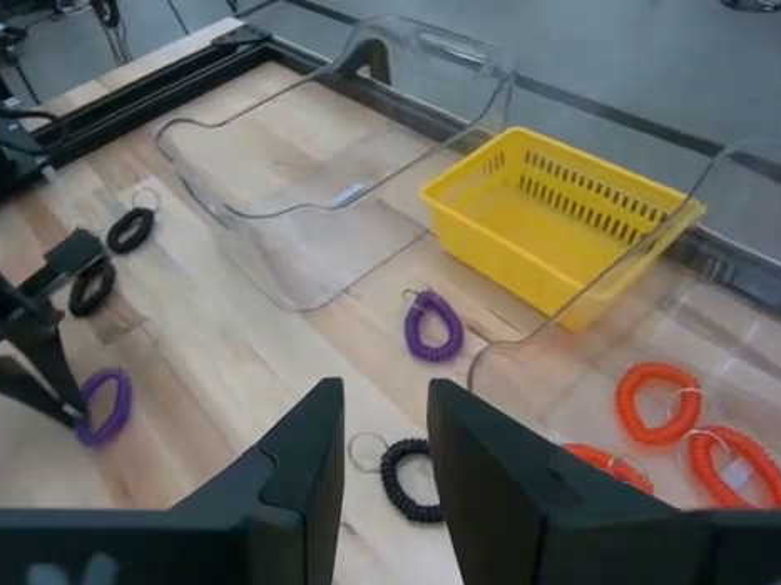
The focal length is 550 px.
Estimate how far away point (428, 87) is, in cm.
52.3
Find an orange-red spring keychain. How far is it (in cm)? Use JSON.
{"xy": [706, 437], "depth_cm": 29.8}
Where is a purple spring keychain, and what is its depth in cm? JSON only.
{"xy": [430, 301], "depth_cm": 39.7}
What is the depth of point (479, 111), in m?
0.481
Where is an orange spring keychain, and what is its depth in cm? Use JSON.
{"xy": [651, 370], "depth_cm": 33.0}
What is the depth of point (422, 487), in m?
0.312
